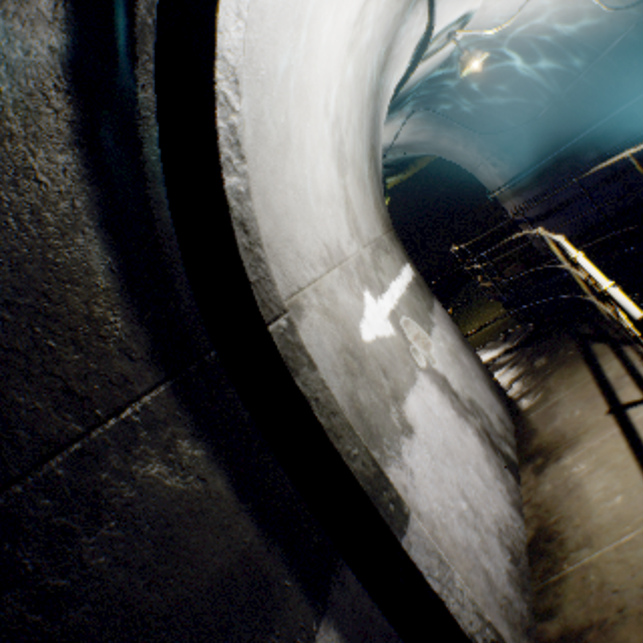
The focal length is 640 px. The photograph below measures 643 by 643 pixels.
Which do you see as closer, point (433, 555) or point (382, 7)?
point (433, 555)

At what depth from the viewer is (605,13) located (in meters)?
7.77

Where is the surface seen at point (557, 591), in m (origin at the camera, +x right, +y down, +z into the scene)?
(1.35, 1.52, 3.74)

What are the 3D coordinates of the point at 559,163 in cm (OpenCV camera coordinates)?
(415, -276, 1073)

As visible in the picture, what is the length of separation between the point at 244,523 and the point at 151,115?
1.38 metres

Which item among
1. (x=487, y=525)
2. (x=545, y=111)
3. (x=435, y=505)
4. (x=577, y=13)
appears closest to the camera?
(x=435, y=505)

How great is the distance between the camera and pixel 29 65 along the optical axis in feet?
5.28

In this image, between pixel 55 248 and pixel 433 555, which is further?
pixel 433 555

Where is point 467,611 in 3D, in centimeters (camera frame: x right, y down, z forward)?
(56, 108, 252)

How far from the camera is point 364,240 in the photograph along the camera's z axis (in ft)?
17.4

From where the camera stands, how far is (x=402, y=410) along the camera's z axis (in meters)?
3.92

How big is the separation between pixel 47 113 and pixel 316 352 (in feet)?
6.08

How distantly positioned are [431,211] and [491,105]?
12.8 m

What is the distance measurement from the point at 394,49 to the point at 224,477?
17.8 ft

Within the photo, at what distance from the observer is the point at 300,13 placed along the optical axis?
11.4ft

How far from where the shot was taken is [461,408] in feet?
16.6

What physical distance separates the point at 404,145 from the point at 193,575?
463 inches

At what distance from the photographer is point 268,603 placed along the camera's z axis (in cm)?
197

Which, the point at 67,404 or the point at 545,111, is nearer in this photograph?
the point at 67,404

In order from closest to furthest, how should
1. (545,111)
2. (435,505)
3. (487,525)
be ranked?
(435,505) < (487,525) < (545,111)

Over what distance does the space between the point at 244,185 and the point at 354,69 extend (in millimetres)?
3095

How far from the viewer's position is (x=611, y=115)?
9.21 meters

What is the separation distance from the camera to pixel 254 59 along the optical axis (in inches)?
120
